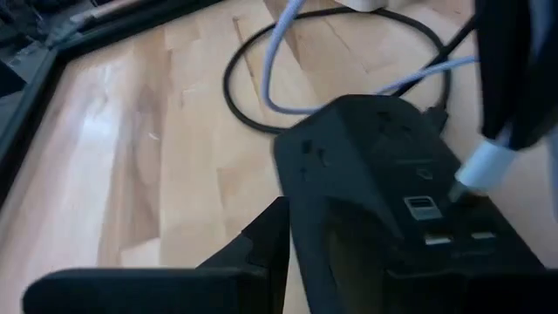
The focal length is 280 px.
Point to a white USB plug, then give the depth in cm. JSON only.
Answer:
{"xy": [484, 166], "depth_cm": 9.1}

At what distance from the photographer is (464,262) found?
84mm

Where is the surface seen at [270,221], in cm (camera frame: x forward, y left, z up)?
(8.1, 0.3, -1.8)

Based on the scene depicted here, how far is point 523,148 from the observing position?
0.279ft

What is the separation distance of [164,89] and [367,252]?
0.944 ft

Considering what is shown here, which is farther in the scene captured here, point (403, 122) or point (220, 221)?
point (220, 221)

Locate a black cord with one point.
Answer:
[245,119]

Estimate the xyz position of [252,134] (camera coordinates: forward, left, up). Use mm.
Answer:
(225, 23, 20)

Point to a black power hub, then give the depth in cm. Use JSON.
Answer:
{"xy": [375, 166], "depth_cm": 10.7}

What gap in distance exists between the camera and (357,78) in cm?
23.4

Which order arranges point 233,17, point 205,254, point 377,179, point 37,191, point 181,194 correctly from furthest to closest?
1. point 233,17
2. point 37,191
3. point 181,194
4. point 205,254
5. point 377,179

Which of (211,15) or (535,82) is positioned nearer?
(535,82)

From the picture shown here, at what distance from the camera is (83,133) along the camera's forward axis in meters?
0.283

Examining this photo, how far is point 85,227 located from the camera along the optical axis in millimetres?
209

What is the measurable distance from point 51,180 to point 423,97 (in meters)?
0.321

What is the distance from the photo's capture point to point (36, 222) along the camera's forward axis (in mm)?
224

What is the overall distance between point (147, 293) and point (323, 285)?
0.285ft

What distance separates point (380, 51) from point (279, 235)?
0.745 feet

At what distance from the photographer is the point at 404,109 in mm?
134

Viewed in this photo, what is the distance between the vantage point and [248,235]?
73 mm
